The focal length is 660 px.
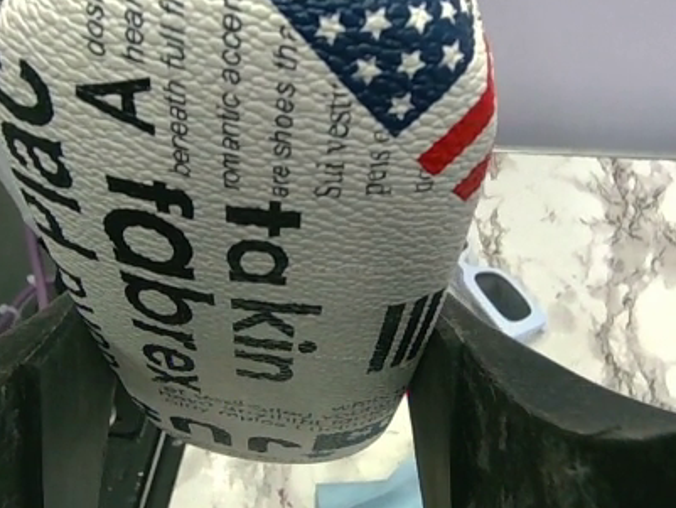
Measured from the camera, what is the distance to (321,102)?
6.6 cm

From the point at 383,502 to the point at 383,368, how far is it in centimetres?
36.6

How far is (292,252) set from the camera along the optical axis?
0.269ft

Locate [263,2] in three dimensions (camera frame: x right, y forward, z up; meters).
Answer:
(-0.007, 0.060, 0.024)

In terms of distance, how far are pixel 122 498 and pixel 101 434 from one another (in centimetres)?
38.0

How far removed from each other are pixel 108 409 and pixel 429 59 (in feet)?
0.271

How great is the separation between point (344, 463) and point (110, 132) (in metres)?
0.430

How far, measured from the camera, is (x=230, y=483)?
460mm

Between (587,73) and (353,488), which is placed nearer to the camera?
(353,488)

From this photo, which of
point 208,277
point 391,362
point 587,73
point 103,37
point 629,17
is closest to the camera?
point 103,37

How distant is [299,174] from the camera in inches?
2.85

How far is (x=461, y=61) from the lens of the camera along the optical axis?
0.067 meters

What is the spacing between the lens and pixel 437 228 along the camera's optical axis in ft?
0.271

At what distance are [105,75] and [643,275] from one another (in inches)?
22.62

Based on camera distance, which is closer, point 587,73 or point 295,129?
point 295,129

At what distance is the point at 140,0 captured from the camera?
0.059 meters

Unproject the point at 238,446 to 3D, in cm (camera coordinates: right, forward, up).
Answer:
(-2.0, 13.1, -3.7)

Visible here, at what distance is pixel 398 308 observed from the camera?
0.095 metres

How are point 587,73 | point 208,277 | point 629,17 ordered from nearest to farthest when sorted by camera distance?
point 208,277
point 629,17
point 587,73

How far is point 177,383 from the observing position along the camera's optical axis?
0.113 meters

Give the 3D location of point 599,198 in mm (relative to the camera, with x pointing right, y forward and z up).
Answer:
(243, 628, 53)

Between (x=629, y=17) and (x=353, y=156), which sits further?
(x=629, y=17)

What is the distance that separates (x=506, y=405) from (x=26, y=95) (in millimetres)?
62
